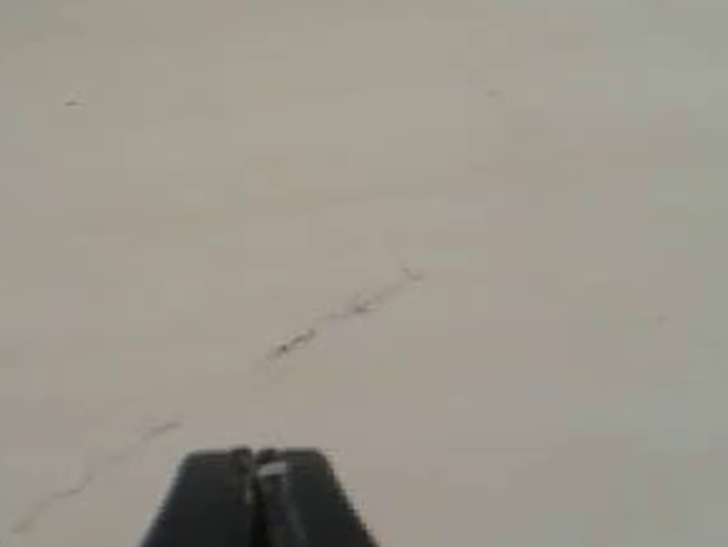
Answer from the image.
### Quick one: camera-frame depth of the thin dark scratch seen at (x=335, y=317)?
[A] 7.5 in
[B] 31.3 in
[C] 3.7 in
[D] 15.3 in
[D]

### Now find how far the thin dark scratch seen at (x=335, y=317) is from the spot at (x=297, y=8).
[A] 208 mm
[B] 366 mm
[A]

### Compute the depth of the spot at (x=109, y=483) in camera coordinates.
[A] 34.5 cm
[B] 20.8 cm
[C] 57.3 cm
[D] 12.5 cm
[A]

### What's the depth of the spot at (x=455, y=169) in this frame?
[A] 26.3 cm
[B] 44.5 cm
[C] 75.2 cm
[B]

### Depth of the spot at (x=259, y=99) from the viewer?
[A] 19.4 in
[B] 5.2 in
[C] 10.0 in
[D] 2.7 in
[A]

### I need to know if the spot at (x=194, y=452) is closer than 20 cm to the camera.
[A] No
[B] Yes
[A]

